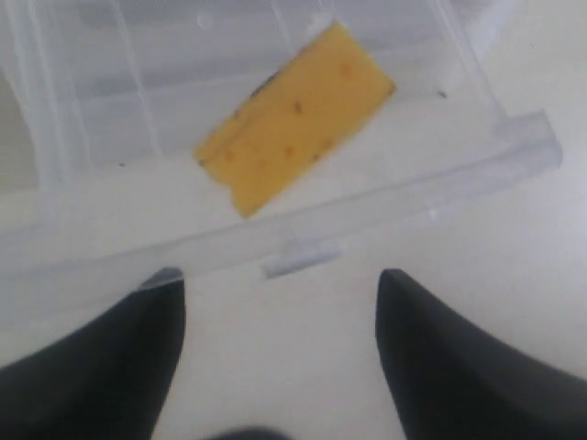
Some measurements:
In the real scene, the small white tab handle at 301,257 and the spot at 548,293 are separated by 20.3 centimetres, point to point.
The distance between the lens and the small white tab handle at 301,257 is 33.3 centimetres.
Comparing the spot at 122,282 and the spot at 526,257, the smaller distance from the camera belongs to the spot at 122,282.
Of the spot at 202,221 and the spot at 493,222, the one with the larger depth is the spot at 493,222.
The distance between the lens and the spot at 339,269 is 33.5 centimetres.
